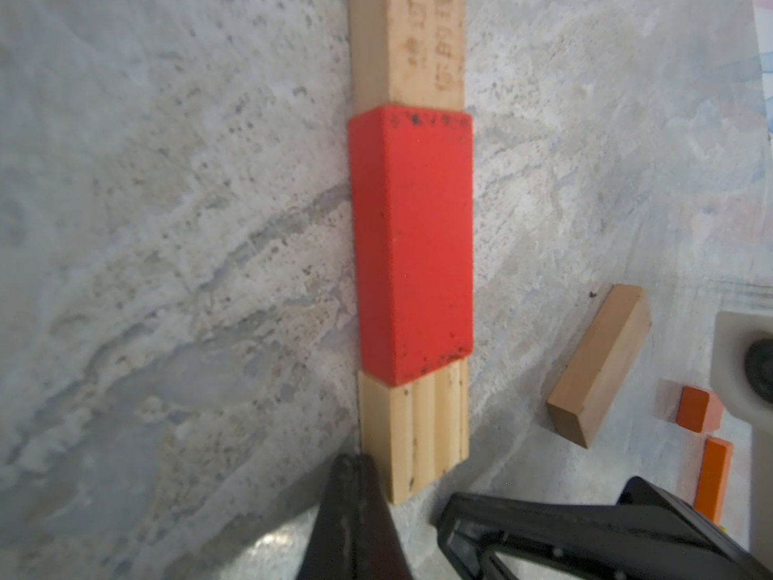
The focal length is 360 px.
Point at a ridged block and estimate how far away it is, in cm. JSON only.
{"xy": [420, 428], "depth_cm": 8.9}
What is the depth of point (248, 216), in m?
0.074
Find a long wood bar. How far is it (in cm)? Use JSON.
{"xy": [407, 23], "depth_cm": 7.3}
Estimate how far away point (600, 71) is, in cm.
15.0
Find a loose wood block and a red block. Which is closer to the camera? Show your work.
Loose wood block: at (598, 366), depth ≈ 15.4 cm
Red block: at (411, 244), depth ≈ 8.0 cm
Comparison: 8.0 < 15.4
Closer to the camera: red block
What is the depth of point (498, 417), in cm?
13.5
